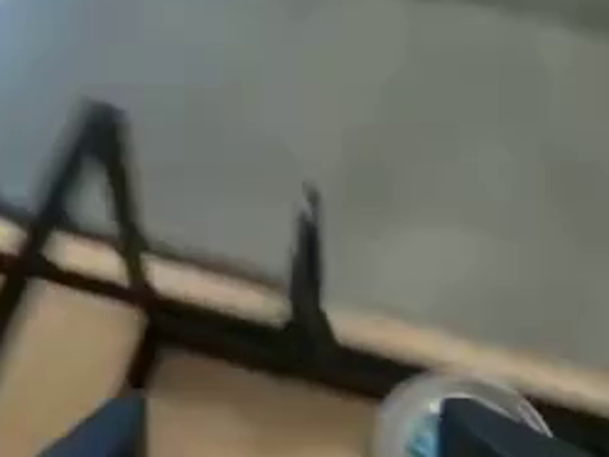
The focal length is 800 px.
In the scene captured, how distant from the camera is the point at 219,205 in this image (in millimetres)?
1438

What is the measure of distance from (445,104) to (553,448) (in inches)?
61.02

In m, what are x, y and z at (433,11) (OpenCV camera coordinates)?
(0.264, -0.450, 1.729)

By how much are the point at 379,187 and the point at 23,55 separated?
77.6 cm

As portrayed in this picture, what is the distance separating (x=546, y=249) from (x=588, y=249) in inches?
2.88

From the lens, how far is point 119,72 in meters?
1.597

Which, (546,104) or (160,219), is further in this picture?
(546,104)

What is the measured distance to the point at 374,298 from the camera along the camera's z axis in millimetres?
1355

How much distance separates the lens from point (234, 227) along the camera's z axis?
1.417 m

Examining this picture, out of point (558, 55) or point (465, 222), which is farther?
point (558, 55)

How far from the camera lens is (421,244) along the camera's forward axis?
1421 mm

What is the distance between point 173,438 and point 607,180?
132.2 centimetres

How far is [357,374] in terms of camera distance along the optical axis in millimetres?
366

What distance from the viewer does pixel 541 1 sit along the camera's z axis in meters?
1.761

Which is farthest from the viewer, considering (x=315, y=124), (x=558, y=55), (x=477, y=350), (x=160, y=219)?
(x=558, y=55)

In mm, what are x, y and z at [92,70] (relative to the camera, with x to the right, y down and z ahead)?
(-430, -317, 1599)

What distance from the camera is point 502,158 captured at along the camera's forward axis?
153.2 cm
